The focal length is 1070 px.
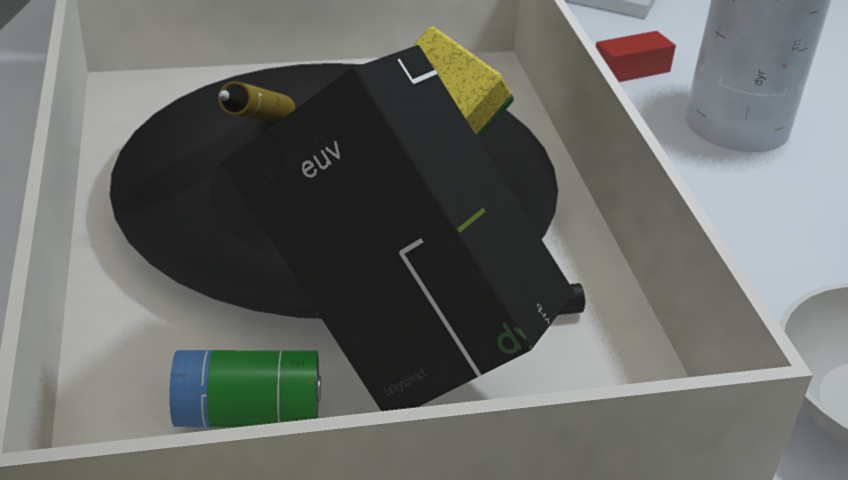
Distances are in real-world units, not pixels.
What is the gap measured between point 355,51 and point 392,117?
1.080 ft

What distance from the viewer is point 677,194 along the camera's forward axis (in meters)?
0.503

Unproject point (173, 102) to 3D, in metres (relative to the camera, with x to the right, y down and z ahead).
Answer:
(-0.152, -0.083, 0.650)

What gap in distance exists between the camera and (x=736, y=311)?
0.454 m

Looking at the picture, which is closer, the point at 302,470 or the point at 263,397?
the point at 302,470

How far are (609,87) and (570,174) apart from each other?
0.074 meters

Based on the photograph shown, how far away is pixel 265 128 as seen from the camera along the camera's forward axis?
25.60 inches

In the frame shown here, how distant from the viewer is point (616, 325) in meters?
0.533

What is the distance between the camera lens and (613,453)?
41.4cm

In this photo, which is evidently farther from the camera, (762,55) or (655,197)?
(762,55)

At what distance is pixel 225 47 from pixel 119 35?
6.8 cm

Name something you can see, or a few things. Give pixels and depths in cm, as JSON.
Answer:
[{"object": "box", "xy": [401, 231], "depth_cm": 42.0}, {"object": "marker", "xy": [254, 102], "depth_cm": 56.7}]

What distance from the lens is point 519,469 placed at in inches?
16.11

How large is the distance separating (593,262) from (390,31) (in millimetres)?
245

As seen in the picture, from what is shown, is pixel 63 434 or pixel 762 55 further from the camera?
pixel 762 55

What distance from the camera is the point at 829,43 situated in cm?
79.5

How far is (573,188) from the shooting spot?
24.60 inches

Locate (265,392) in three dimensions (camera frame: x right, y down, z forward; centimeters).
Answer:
(-6.6, 6.4, 44.8)
